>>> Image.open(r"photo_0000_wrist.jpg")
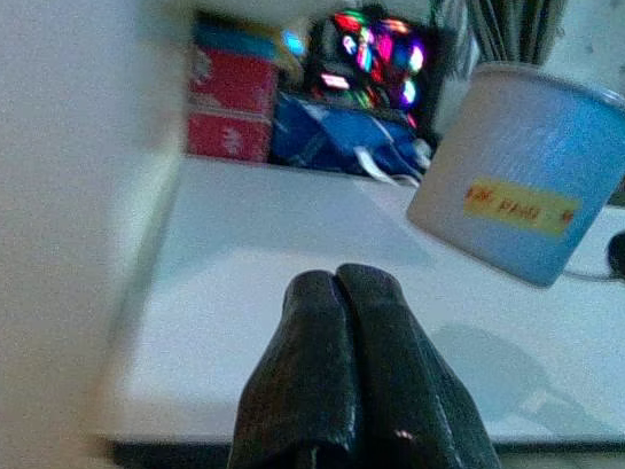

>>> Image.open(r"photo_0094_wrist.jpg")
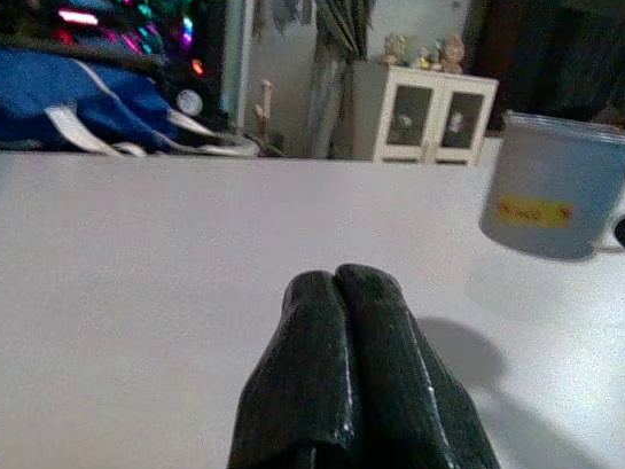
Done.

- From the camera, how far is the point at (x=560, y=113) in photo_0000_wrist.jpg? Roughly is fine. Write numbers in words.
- one hundred ninety-nine millimetres
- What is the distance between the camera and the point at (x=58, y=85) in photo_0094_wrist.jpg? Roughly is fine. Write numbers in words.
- six hundred fifty-two millimetres
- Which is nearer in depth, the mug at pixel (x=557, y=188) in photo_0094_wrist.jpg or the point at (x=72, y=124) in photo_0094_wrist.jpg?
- the mug at pixel (x=557, y=188) in photo_0094_wrist.jpg
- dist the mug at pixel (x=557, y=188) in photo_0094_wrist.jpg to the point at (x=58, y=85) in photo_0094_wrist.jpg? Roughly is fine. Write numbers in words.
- six hundred sixty millimetres
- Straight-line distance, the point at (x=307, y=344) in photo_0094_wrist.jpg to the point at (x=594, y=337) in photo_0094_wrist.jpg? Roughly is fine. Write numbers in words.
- three hundred forty-nine millimetres
